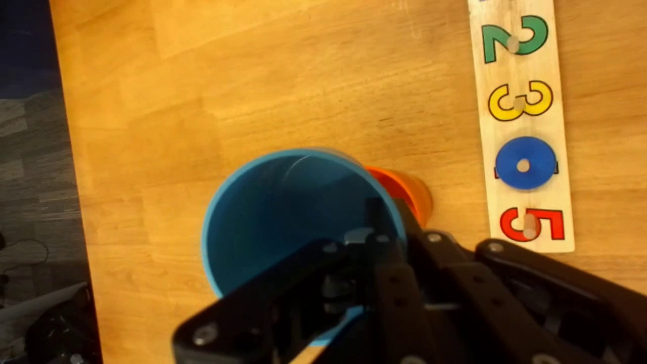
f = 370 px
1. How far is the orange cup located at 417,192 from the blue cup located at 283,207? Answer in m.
0.102 m
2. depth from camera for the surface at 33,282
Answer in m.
2.200 m
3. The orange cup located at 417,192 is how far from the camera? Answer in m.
0.259 m
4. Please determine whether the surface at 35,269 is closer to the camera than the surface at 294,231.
nope
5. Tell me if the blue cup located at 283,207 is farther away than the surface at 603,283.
yep
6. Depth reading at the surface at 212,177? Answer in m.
0.434 m
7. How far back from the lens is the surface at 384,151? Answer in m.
0.333 m
